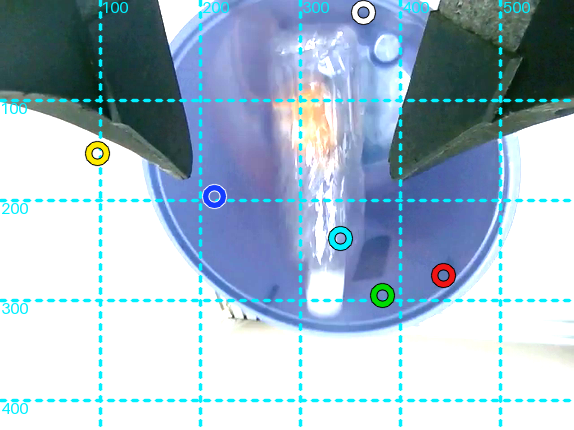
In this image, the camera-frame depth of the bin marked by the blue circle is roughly 31.8cm.
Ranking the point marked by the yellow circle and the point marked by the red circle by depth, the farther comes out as the point marked by the yellow circle.
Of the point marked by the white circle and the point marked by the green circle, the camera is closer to the point marked by the white circle.
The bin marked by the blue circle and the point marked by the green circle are 16.6cm apart.
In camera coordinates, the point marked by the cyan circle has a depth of 30.1cm.
